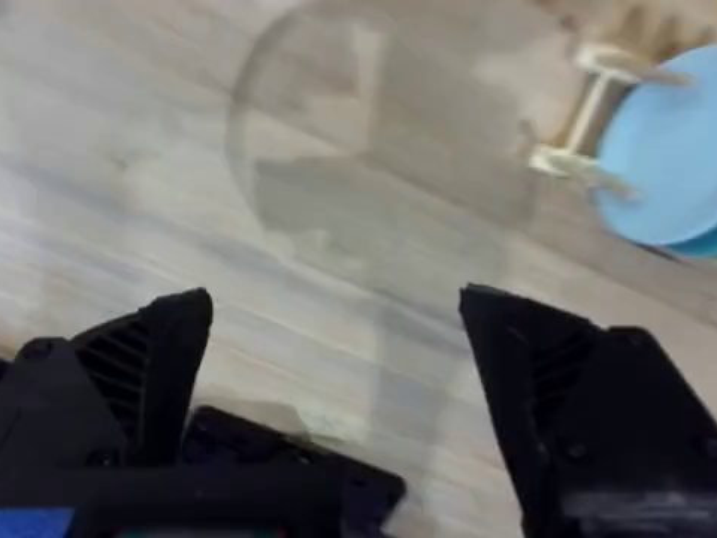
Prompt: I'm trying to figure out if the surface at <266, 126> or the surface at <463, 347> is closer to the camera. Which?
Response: The surface at <266, 126>

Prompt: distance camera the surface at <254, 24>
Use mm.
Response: Approximately 339 mm

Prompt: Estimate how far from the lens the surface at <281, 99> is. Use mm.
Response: Approximately 358 mm

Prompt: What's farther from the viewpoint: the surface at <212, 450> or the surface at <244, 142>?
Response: The surface at <212, 450>

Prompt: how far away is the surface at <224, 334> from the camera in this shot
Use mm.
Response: Approximately 429 mm

